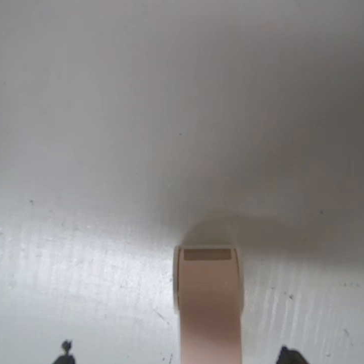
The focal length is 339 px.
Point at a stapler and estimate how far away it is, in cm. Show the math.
Pixel: (211, 357)
Edge pixels: (180, 351), (241, 349)
Apparent size = sqrt((241 - 180)**2 + (351 - 349)**2) = 61 px
Real size ~ 2.2 cm
Distance = focal length * real size / apparent size = 339 * 2.2 / 61 = 12.2 cm
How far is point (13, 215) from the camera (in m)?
0.157
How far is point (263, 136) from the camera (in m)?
0.145
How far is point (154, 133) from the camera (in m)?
0.147
